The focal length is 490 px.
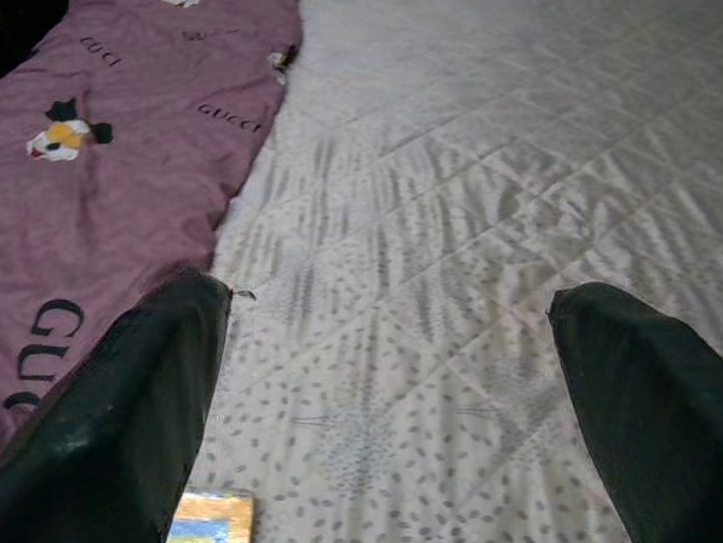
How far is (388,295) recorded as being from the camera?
1.690 ft

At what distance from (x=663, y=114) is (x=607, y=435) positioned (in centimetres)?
86.8

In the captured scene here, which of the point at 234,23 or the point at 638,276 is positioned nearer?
the point at 638,276

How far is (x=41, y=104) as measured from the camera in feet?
2.311

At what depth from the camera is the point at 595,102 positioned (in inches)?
31.62

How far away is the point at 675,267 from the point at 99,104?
0.778 meters

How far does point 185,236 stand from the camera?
0.526 meters

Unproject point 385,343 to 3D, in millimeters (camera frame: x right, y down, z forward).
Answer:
(23, 69, 474)

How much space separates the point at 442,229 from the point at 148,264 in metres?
0.325

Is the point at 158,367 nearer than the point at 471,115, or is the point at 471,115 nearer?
the point at 158,367

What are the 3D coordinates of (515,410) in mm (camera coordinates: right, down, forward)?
(134, 121, 433)

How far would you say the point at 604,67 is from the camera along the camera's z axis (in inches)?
35.00

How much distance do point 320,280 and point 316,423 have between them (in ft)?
0.526

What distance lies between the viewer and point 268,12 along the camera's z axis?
908 millimetres

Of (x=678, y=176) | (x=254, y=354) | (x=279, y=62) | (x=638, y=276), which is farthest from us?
(x=279, y=62)

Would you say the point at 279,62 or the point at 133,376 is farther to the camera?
the point at 279,62

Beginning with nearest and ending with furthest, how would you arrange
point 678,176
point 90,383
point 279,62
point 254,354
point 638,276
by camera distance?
point 90,383 → point 254,354 → point 638,276 → point 678,176 → point 279,62

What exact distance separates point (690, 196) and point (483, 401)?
0.436 metres

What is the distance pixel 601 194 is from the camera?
25.33 inches

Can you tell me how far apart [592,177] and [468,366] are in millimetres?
363

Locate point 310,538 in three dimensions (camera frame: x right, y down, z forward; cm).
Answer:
(-3.7, 19.5, 35.8)

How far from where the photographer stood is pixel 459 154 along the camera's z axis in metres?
0.689

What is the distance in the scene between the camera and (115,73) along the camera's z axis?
762 mm
